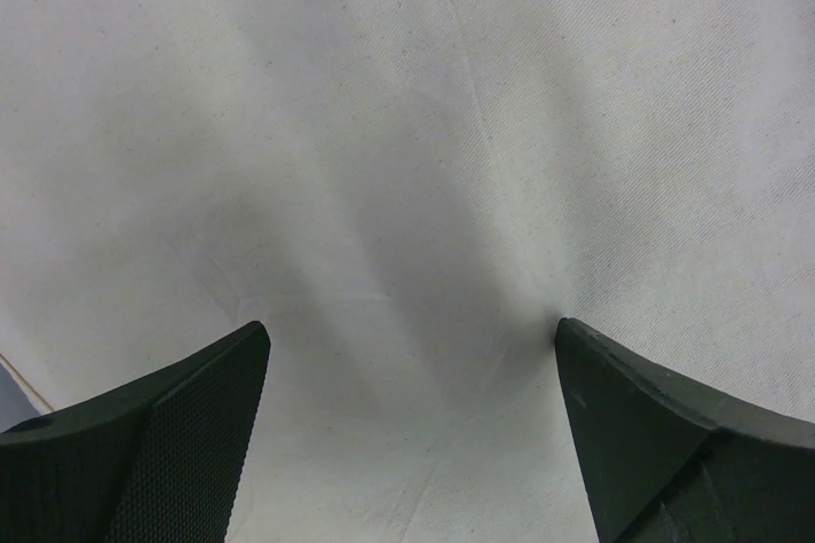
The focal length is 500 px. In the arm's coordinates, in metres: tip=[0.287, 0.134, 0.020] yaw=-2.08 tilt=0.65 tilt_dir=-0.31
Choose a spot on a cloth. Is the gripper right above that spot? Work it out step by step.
Cloth: at (394, 173)
Spot straight below the gripper: (409, 319)
Offset right in the image ≈ -0.005 m
Offset up in the image ≈ 0.045 m
Image right, in the arm's axes = (cos(yaw), sin(yaw)) = (cos(-2.08), sin(-2.08)) = (-0.487, -0.873)
Image up, in the arm's axes = (-sin(yaw), cos(yaw)) = (0.873, -0.487)
Move = offset right · image right + offset up · image up = -0.005 · (-0.487, -0.873) + 0.045 · (0.873, -0.487) = (0.042, -0.018) m
New position = tip + move = (0.287, 0.134) + (0.042, -0.018) = (0.329, 0.116) m
Distance to move = √(0.042² + (-0.018)²) = 0.046 m
Lined up (within 0.02 m)? 0.046 ≥ 0.02, so no
